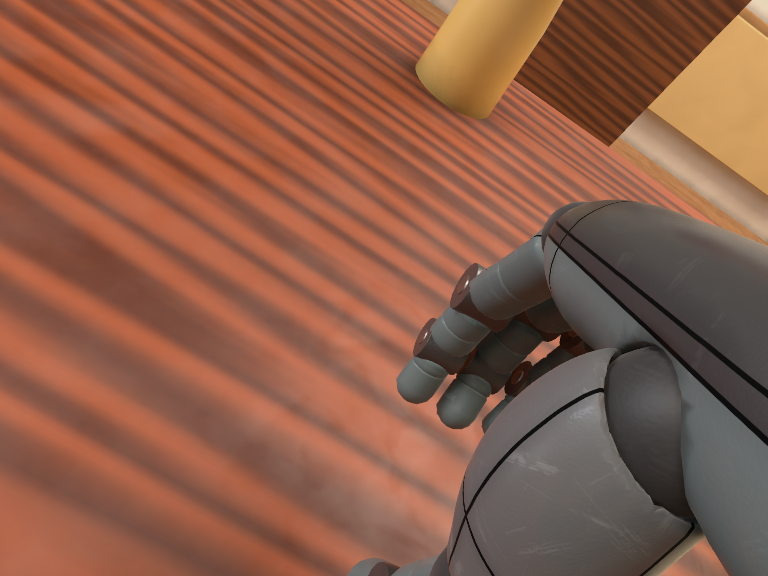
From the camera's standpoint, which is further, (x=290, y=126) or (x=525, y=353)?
(x=290, y=126)

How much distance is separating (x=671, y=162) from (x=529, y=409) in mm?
3919

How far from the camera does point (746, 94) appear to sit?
3013 millimetres

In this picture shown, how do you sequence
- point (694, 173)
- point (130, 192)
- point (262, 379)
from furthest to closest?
point (694, 173), point (130, 192), point (262, 379)

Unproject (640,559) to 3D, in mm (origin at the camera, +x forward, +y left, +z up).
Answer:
(82, -39, -41)

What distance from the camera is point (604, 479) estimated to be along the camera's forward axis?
8.0 cm

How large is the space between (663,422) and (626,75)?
142.1 cm

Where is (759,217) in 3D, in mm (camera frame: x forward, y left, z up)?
(3528, -2448, 460)

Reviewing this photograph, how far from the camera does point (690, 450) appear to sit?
7.1 centimetres

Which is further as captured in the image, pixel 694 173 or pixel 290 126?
pixel 694 173

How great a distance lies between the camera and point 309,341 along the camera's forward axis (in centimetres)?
29.8

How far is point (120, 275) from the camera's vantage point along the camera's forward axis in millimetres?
267

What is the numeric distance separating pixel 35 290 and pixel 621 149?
11.748ft

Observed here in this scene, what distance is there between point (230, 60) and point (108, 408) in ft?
1.006

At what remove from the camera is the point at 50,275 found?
0.249 metres

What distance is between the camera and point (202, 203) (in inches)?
12.67

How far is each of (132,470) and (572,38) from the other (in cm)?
135.2

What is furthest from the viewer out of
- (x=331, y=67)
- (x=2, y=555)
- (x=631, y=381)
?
(x=331, y=67)

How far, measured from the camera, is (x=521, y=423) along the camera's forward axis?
3.60 inches

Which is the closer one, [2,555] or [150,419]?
[2,555]

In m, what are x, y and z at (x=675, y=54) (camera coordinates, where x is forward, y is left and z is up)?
(1.230, -0.663, 0.531)

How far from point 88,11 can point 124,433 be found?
0.315m

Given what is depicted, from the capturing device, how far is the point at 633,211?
0.376 feet
